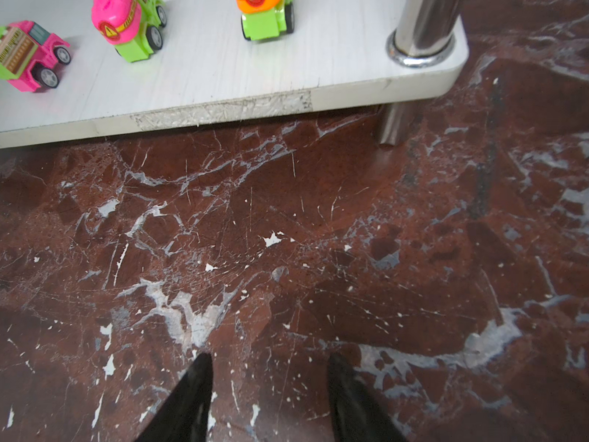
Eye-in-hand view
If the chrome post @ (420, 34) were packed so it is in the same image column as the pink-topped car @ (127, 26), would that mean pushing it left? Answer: Yes
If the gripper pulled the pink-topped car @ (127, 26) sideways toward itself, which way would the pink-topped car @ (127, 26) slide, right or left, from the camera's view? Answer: Right
